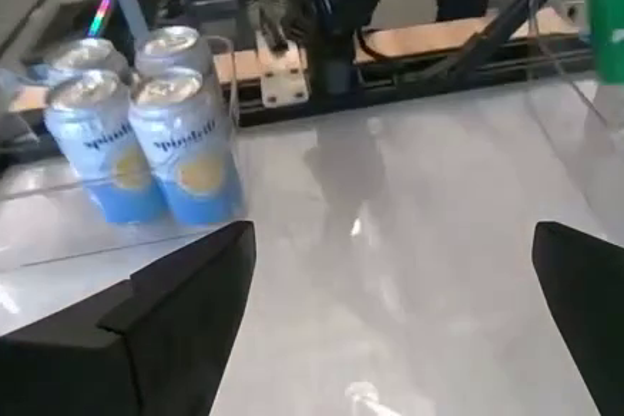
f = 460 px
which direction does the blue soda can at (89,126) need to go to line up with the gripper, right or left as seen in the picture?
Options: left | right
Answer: right
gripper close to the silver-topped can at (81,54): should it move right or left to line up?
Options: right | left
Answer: left
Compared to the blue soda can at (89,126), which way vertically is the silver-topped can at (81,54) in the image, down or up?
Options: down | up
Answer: up
